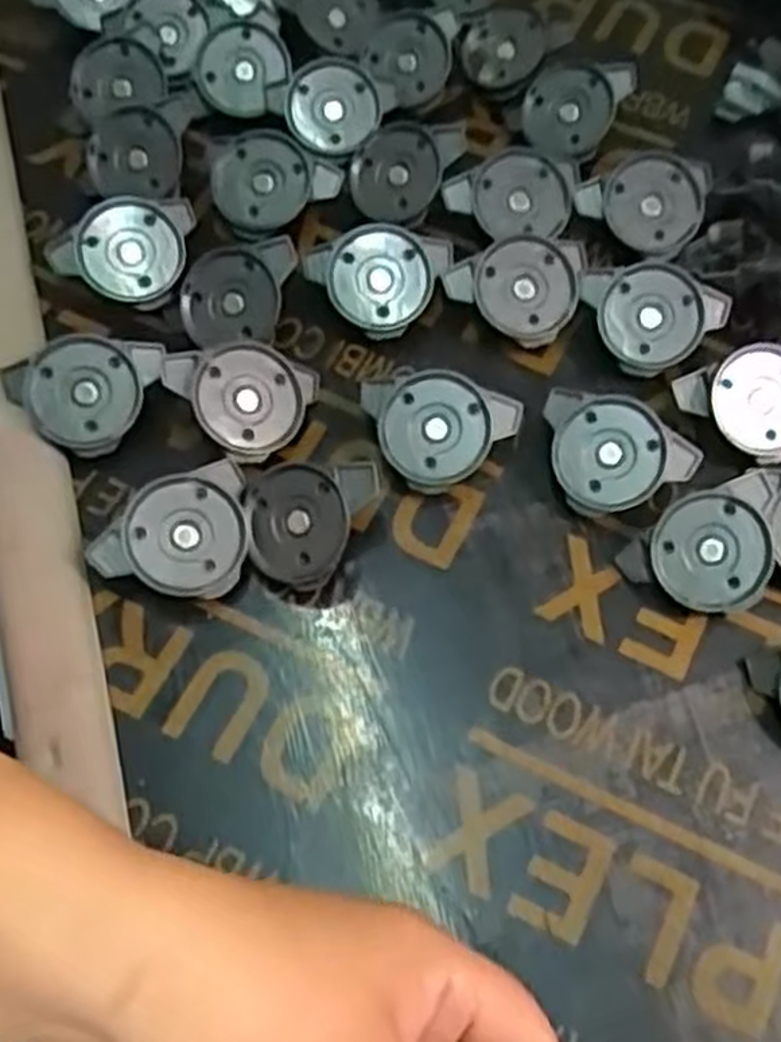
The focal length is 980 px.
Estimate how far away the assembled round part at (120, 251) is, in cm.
41.2
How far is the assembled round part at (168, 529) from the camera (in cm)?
35.6
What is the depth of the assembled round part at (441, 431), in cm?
38.1
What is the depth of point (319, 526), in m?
0.352
